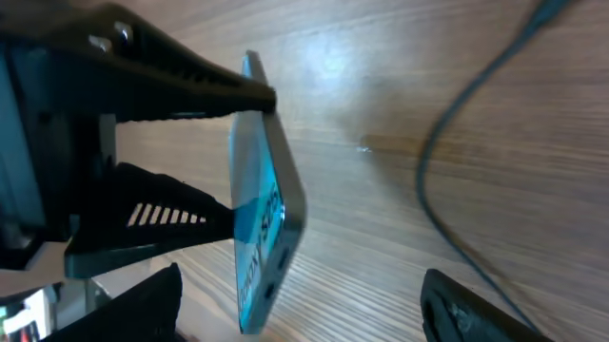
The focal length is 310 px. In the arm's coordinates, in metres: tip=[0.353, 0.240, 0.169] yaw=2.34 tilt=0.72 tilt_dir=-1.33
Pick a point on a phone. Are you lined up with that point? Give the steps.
Phone: pixel (271, 214)
Where the gripper would land if it went straight down: (442, 198)
Offset right in the image ≈ -0.005 m
Offset up in the image ≈ 0.022 m, after correcting for the viewing angle (in raw pixels, the point is below the landing spot)
Image right, in the arm's axes = (cos(yaw), sin(yaw)) = (cos(2.34), sin(2.34)) = (-0.696, 0.718)
Image up, in the arm's axes = (-sin(yaw), cos(yaw)) = (-0.718, -0.696)
Move = offset right × image right + offset up × image up = -0.005 × (-0.696, 0.718) + 0.022 × (-0.718, -0.696) = (-0.012, -0.019) m
New position = tip + move = (0.353, 0.240) + (-0.012, -0.019) = (0.341, 0.221) m
Length of the move = √((-0.012)² + (-0.019)²) = 0.022 m
Lined up (within 0.02 m)? 0.022 ≥ 0.02, so no
